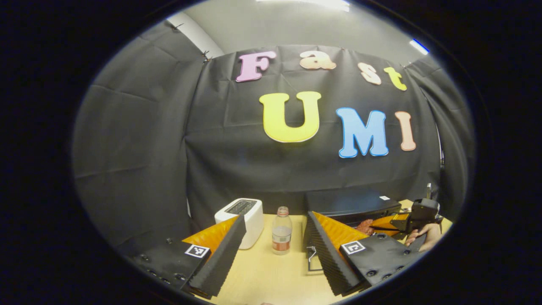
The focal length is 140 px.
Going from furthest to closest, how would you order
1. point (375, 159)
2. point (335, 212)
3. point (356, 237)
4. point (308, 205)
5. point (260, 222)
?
point (375, 159)
point (260, 222)
point (308, 205)
point (335, 212)
point (356, 237)

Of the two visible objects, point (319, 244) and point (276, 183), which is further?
point (276, 183)

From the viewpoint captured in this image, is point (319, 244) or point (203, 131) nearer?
point (319, 244)

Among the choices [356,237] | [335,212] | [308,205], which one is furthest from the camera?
[308,205]

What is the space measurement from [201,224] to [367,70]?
185.8 cm

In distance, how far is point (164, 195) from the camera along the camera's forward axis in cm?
51.8

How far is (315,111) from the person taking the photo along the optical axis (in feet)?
2.31

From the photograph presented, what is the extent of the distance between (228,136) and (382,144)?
0.95 meters

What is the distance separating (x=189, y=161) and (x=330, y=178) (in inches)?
33.12

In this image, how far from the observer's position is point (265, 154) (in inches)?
28.68

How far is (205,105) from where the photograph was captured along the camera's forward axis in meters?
0.76

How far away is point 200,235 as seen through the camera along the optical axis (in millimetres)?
88

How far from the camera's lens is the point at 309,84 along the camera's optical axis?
2.402ft

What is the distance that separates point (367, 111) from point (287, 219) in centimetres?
83.6

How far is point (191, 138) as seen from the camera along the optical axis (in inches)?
29.30

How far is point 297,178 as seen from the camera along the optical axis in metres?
0.71

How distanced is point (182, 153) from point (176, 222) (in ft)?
1.56

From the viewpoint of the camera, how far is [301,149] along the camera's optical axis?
71.2 centimetres

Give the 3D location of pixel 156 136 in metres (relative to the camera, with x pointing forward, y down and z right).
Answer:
(0.509, -0.115, -0.603)

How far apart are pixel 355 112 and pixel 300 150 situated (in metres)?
0.44

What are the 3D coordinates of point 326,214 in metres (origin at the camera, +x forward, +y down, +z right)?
(0.351, 0.202, 0.168)

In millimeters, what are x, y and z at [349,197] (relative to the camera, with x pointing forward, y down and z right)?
(461, 192, 318)

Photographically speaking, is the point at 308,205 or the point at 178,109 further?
the point at 178,109
